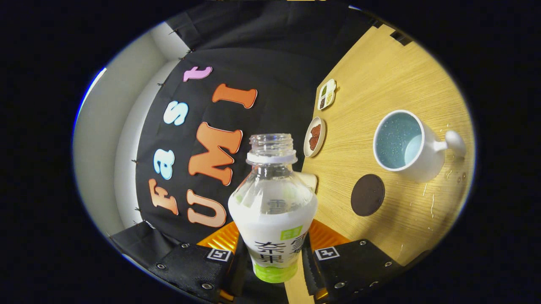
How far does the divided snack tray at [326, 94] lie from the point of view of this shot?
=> Around 56.8 centimeters.
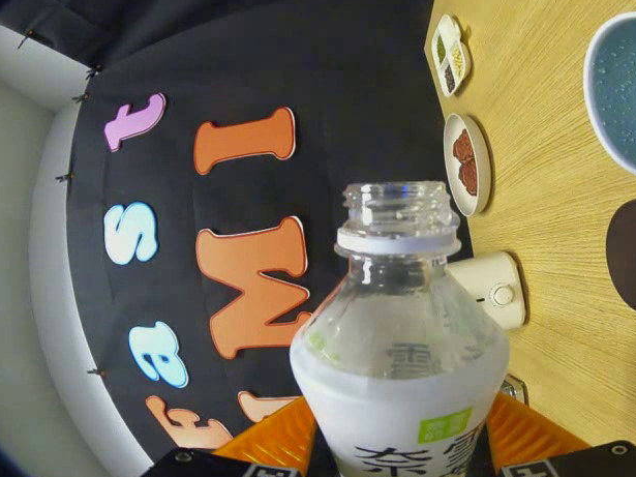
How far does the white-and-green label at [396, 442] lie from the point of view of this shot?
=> Around 7.6 centimeters.
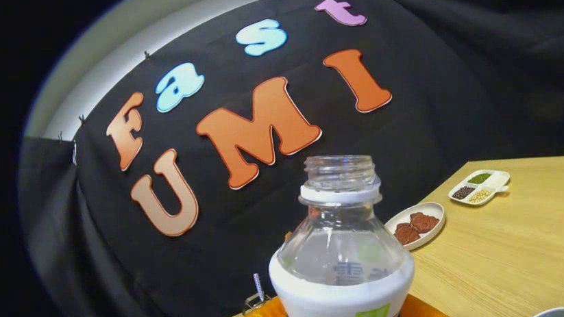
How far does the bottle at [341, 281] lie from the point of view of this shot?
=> Around 6.4 centimeters.
